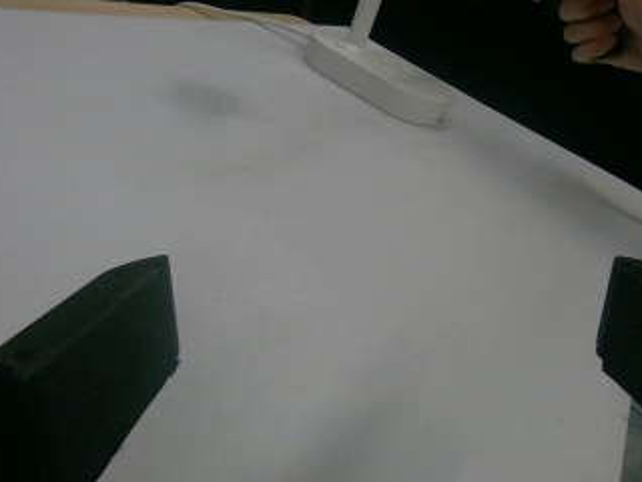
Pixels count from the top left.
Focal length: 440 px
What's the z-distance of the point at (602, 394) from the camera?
22.5 cm
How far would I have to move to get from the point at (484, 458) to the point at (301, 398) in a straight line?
8.0 cm
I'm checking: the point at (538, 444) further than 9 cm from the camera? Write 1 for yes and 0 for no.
1
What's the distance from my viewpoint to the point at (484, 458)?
17.6 cm
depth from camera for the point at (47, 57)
32.0 cm
